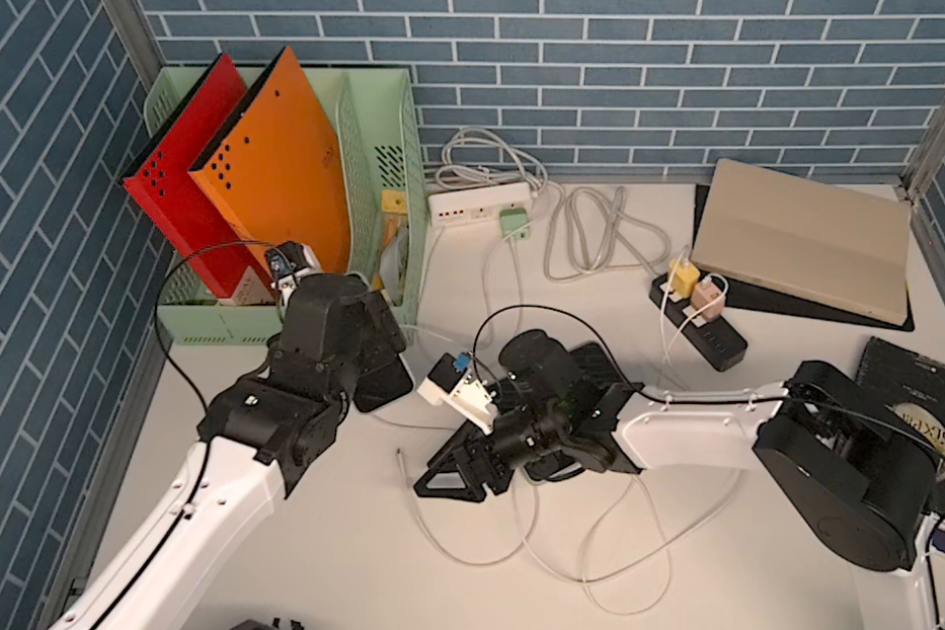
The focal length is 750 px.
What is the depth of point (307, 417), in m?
0.553
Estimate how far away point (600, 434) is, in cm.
69.6
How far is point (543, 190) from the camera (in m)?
1.193
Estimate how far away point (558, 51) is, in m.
1.079
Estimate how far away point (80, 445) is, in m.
0.931
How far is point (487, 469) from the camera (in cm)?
76.3
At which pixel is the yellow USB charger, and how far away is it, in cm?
(683, 277), 102.4 cm
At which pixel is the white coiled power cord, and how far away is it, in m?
(583, 226), 1.179 m
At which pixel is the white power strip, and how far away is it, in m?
(472, 207), 1.149 m
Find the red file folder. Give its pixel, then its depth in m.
(162, 185), 0.843 m
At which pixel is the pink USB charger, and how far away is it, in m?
(708, 297), 1.000 m
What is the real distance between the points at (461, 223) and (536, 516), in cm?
46.4
